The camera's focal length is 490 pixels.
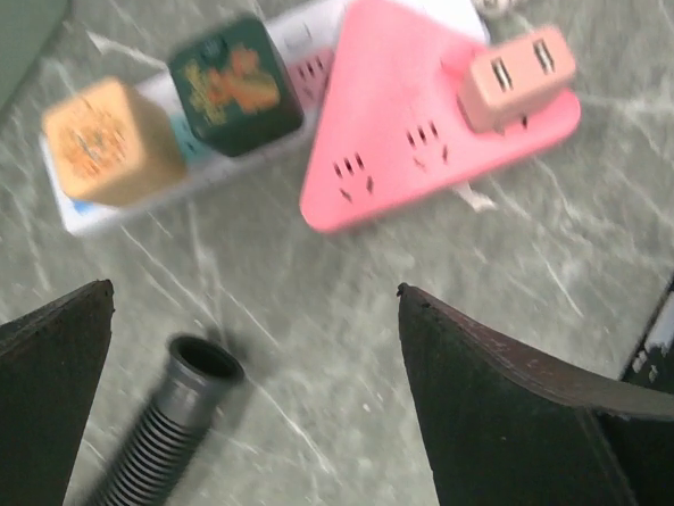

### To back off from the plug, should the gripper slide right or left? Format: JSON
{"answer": "left"}

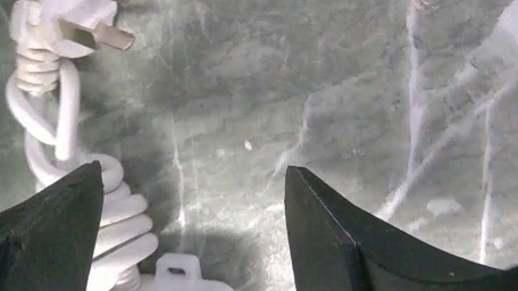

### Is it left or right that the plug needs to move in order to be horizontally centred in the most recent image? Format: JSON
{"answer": "right"}

